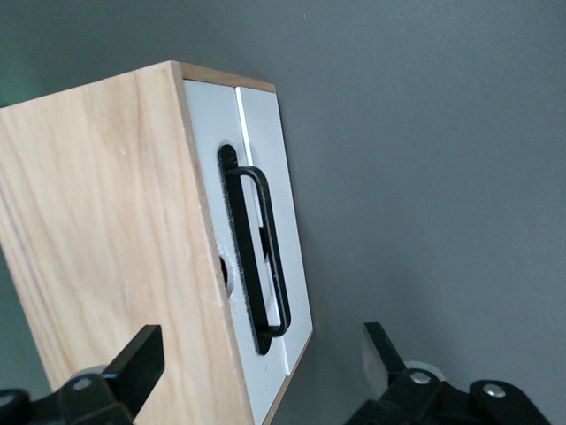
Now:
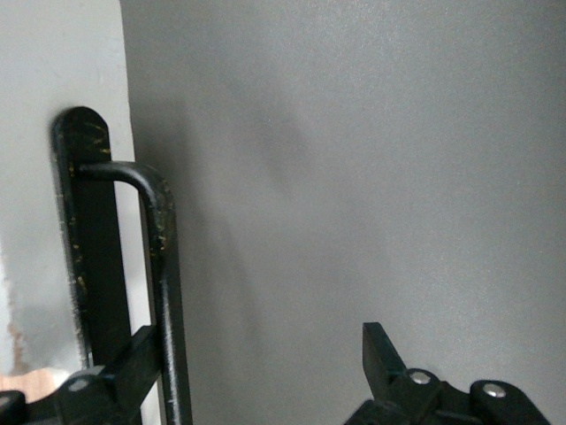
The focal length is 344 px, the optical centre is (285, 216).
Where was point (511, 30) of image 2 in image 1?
out of view
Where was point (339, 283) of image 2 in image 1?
[504, 218]
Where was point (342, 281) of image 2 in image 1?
[507, 215]
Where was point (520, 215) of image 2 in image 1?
out of view
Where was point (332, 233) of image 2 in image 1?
[497, 180]
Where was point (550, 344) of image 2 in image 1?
out of view
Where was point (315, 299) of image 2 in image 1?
[485, 232]
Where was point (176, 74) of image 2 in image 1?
[368, 85]
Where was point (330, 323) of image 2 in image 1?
[499, 249]
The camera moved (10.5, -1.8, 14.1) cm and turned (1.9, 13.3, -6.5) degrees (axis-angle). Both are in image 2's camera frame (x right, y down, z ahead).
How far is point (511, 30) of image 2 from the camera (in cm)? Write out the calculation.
In image 1: out of view, so can't triangulate
Depth ≈ 23.6 cm
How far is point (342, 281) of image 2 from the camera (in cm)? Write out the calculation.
In image 1: (507, 215)
Lens distortion: small
Corrected for the turn = (507, 215) rotated by (-1.9, -13.3, 6.5) degrees = (406, 244)
Disparity in x = 406 − 342 = 64 px
Pixels from centre = 406 − 285 = 121 px
Depth = (focal length × move right − pixels from centre × move ahead) ÷ disparity = (344 × 10.5 − 121 × 14.1) ÷ 64 = (3612 − 1706.1) ÷ 64 = 1905.9 ÷ 64 = 29.8 cm
